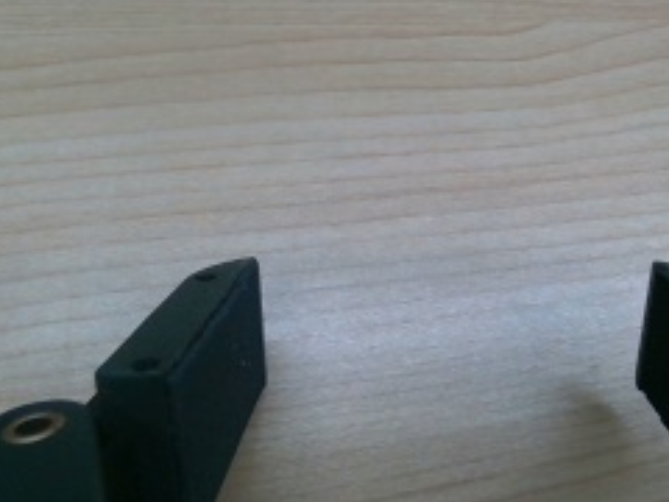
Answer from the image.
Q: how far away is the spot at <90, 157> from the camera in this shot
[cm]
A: 13.8cm.
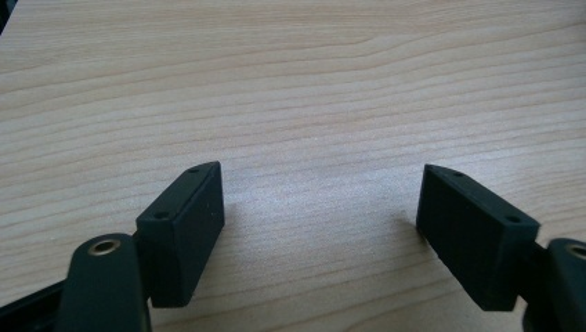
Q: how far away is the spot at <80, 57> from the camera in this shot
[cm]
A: 14.9cm.
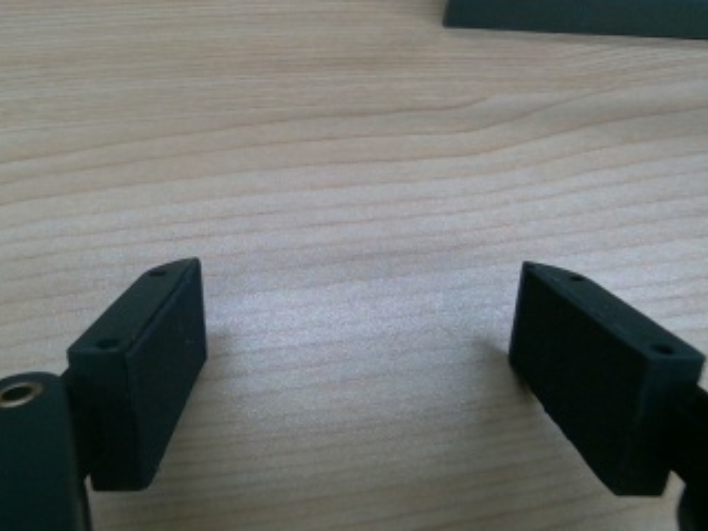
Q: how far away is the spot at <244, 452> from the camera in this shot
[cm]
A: 10.0cm.
